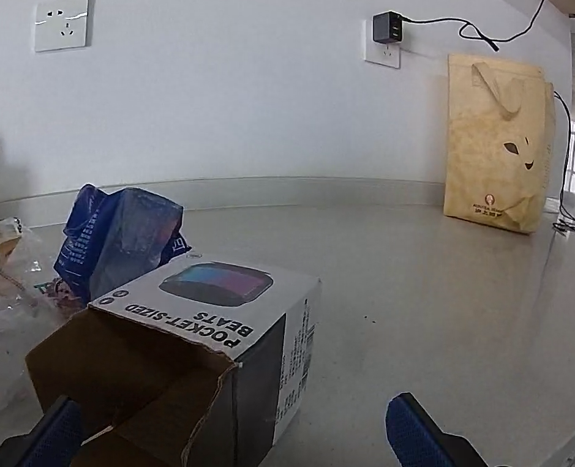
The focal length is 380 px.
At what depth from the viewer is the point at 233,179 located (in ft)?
2.139

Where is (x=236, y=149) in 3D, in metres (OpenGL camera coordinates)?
(-0.085, 0.149, -0.646)

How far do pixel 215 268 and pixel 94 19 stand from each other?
545 millimetres

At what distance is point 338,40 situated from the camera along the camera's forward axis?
0.661m

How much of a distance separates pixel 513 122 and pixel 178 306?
2.411 ft

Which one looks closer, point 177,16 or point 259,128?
point 177,16

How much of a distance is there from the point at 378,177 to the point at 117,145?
518 millimetres

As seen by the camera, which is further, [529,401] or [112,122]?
[112,122]

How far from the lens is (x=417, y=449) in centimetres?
8.7

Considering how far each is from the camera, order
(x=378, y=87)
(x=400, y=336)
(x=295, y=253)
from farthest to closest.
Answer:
(x=378, y=87)
(x=295, y=253)
(x=400, y=336)

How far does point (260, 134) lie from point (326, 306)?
0.414 meters

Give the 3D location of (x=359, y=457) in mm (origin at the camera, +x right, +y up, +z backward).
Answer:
(41, -113, -167)

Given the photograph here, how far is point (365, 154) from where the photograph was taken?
0.755 metres

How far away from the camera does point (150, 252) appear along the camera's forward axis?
0.890 ft

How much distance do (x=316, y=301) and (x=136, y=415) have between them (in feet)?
0.368

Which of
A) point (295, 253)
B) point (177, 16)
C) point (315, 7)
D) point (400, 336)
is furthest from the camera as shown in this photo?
point (315, 7)

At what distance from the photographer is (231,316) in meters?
0.139

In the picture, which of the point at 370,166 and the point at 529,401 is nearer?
the point at 529,401

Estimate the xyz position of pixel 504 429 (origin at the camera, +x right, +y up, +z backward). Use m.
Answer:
(0.143, -0.114, -0.186)

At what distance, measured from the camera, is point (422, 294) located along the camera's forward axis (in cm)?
37.2

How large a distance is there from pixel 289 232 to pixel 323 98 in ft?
1.004

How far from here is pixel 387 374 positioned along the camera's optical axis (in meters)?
0.239

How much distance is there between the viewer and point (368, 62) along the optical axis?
2.291 feet
